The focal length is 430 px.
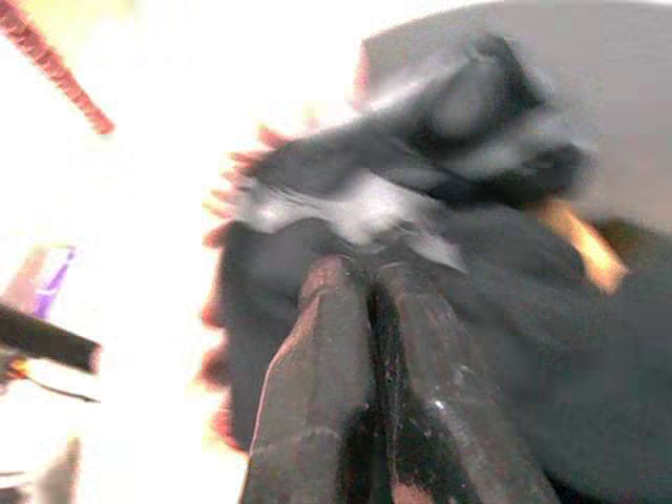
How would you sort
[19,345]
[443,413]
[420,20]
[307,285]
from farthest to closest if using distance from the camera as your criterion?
[19,345], [420,20], [307,285], [443,413]

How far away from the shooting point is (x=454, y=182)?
0.224 m

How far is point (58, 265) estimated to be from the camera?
88.0cm

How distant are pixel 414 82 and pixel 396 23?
0.029 metres

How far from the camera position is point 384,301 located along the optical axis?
0.257 feet

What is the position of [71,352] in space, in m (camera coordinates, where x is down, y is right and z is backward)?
(0.113, -0.304, -0.466)

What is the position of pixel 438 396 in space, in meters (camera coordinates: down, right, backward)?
(0.019, 0.013, -0.056)

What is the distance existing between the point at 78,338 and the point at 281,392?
509mm

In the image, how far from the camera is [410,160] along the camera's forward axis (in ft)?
0.708

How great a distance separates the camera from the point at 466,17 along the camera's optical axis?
0.673 ft

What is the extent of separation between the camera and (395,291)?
76 millimetres

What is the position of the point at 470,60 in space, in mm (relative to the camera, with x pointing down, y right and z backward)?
(-91, 61, -198)

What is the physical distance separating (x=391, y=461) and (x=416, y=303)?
0.080 ft

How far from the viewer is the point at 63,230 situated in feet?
2.993

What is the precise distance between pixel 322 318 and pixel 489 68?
18.2 cm

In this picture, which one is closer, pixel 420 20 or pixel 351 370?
pixel 351 370

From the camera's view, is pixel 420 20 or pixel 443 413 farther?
pixel 420 20

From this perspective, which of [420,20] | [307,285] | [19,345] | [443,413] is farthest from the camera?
[19,345]

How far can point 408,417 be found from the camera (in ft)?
0.194

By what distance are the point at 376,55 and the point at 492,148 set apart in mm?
78

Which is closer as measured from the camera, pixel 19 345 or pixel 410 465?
pixel 410 465

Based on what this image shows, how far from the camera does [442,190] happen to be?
8.79 inches

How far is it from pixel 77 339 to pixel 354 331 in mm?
510
